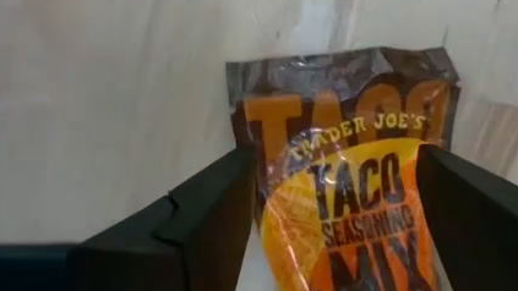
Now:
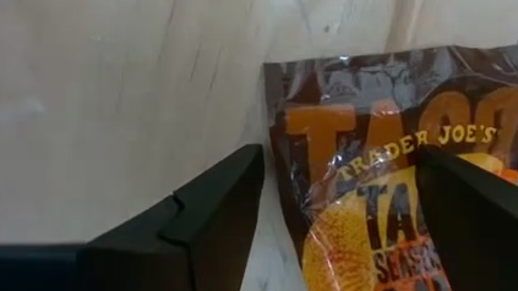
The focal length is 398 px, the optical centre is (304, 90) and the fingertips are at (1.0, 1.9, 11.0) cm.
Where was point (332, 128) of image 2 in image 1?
[282, 116]
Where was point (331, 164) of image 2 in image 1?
[283, 146]
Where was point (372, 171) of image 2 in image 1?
[318, 152]
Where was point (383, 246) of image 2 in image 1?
[330, 217]
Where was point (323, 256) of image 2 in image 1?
[278, 224]
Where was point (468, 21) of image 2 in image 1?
[398, 28]
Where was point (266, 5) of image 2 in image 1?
[227, 16]
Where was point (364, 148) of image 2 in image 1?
[310, 132]
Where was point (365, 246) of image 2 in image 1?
[314, 216]
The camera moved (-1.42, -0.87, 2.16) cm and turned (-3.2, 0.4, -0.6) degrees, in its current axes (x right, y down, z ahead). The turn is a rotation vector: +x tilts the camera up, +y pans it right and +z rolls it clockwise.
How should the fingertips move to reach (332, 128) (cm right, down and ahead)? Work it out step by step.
Match in image 1: (282, 116)
Lens distortion: small
With the camera's turn undone = (282, 116) rotated by (3.2, -0.4, 0.6) degrees = (279, 93)
Parallax in x = 279 − 332 = -53 px
Pixels from centre = 279 − 304 = -25 px
Depth = (focal length × move right − pixels from centre × move ahead) / parallax = (398 × (-1.42) − (-25) × 2.16) / (-53) = (-565.16 − (-54)) / (-53) = -511.16 / (-53) = 9.6 cm
Right of the camera = (x − centre x) × depth / focal length = (332 − 304) × 9.6 / 398 = 0.7 cm
Down from the camera = (y − centre y) × depth / focal length = (128 − 90) × 9.6 / 398 = 0.9 cm
Offset = (right, down, depth) − fingertips = (0.7, 0.9, 9.6) − (1.0, 1.9, 11.0) = (-0.3, -1.0, -1.4) cm
Would the fingertips close on that exact spot? maybe
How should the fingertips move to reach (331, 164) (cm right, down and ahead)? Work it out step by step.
Match in image 1: (283, 146)
Lens distortion: small
With the camera's turn undone = (283, 146) rotated by (3.2, -0.4, 0.6) degrees = (280, 123)
Parallax in x = 280 − 331 = -51 px
Pixels from centre = 280 − 304 = -24 px
Depth = (focal length × move right − pixels from centre × move ahead) / parallax = (398 × (-1.42) − (-24) × 2.16) / (-51) = (-565.16 − (-51.84)) / (-51) = -513.32 / (-51) = 10.1 cm
Right of the camera = (x − centre x) × depth / focal length = (331 − 304) × 10.1 / 398 = 0.7 cm
Down from the camera = (y − centre y) × depth / focal length = (164 − 90) × 10.1 / 398 = 1.9 cm
Offset = (right, down, depth) − fingertips = (0.7, 1.9, 10.1) − (1.0, 1.9, 11.0) = (-0.3, 0.0, -0.9) cm
Would the fingertips close on that exact spot? yes
